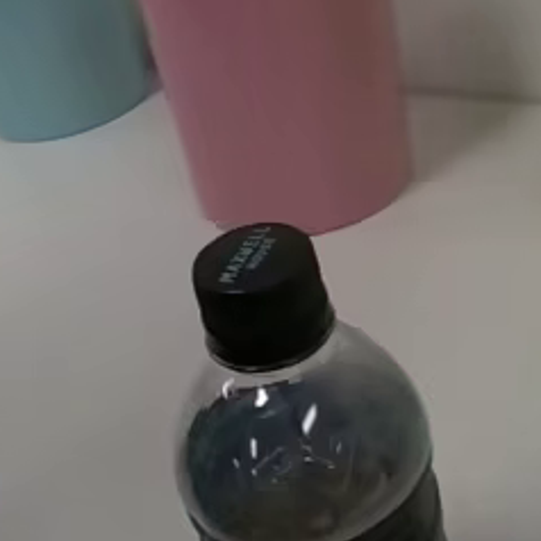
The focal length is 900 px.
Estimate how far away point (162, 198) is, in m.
0.640
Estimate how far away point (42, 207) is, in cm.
65.8
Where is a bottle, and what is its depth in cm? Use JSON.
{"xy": [314, 519], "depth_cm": 21.2}
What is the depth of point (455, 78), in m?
0.701
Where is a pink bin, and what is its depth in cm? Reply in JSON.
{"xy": [264, 23], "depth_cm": 49.6}
